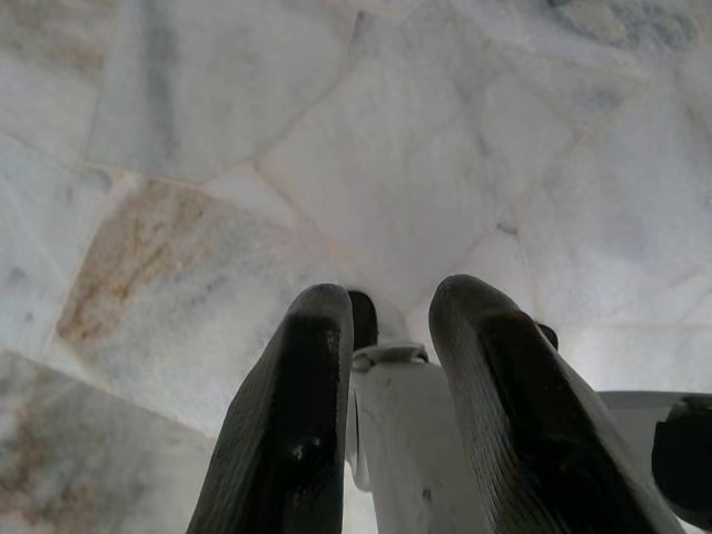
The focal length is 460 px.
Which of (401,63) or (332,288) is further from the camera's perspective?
(401,63)

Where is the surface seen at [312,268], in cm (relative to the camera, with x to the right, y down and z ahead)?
(-7.4, 0.0, 66.8)

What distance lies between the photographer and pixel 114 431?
654 millimetres

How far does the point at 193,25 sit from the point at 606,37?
2.094ft

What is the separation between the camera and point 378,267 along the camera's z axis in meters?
0.675

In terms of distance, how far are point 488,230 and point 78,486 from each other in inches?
28.09

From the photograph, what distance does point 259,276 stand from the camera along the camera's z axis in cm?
66.3

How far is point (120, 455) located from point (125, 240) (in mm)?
314

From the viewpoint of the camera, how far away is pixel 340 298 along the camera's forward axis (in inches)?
3.66

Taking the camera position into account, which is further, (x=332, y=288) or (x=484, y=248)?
(x=484, y=248)

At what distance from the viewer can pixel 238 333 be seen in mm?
662

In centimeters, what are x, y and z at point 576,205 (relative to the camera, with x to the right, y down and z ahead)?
(33.2, -9.9, 69.4)

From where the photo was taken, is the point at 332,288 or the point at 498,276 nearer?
the point at 332,288

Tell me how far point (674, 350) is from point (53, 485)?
0.957 metres

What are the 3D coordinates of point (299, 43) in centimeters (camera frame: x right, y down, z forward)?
(-9.4, -33.8, 67.2)

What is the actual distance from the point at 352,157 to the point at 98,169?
1.222 feet

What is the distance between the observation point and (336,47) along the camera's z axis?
2.215 ft

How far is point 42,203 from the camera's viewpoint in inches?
25.54

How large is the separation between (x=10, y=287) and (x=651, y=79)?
1022 mm

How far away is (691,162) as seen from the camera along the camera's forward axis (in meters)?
0.708

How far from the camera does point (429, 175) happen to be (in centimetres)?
68.1
